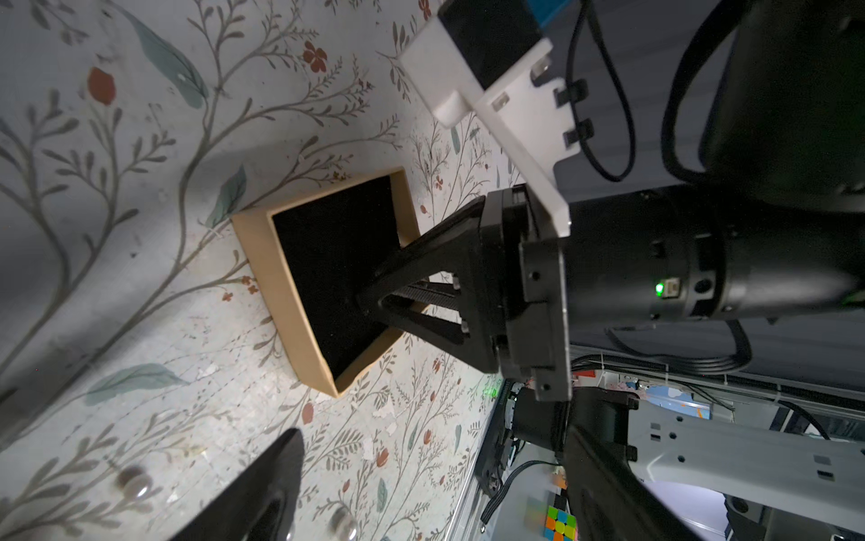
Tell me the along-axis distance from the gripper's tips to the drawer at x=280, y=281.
0.049 m.
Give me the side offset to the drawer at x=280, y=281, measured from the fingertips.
0.063 m to the left.
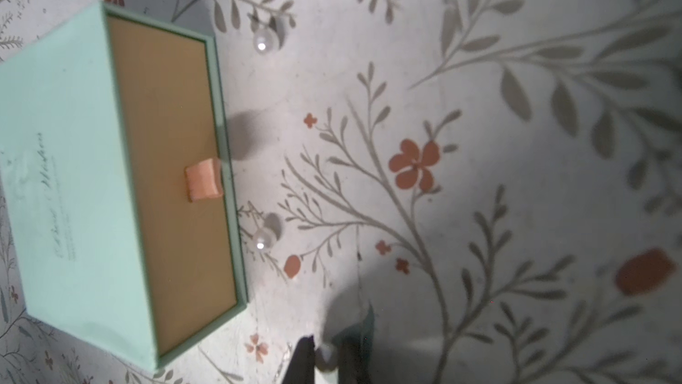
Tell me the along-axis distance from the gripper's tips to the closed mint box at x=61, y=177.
0.023 m.
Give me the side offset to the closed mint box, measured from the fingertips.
0.085 m to the left.
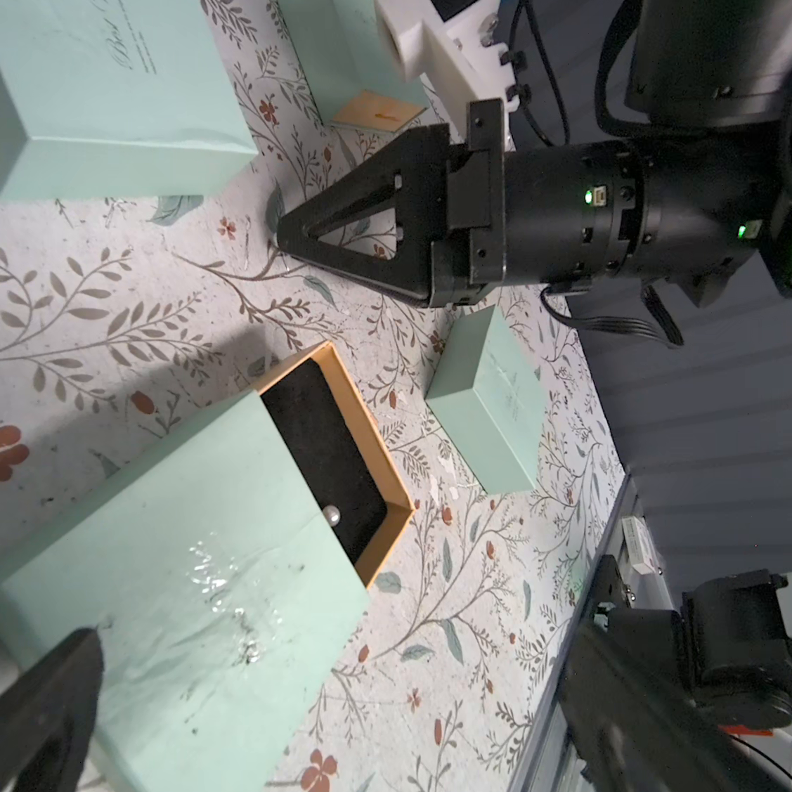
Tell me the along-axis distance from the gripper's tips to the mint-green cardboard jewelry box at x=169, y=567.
0.033 m.
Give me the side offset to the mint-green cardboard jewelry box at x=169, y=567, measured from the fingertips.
0.045 m to the left.
